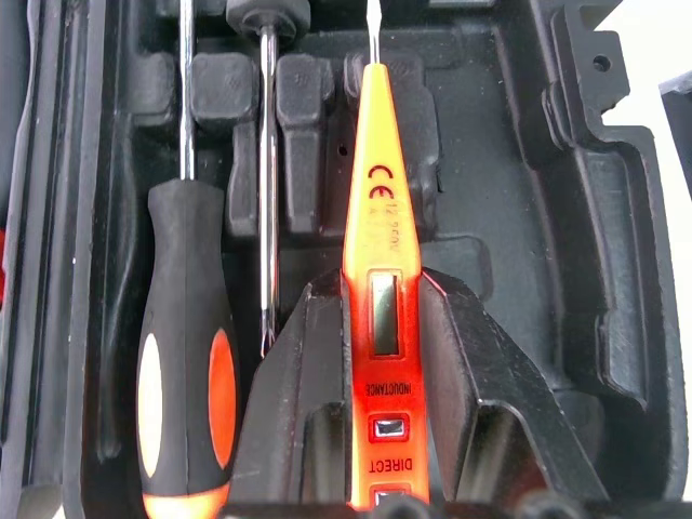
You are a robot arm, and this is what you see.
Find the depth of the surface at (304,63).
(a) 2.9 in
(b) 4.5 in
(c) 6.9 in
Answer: b
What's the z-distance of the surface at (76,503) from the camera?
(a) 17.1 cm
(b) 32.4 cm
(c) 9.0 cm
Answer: c
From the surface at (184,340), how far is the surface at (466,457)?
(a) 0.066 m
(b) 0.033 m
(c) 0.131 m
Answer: a
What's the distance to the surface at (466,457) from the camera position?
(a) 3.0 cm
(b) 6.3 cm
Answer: b
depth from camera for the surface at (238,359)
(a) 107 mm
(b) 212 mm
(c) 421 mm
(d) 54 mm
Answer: a
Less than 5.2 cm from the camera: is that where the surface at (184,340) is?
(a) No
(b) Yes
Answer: a
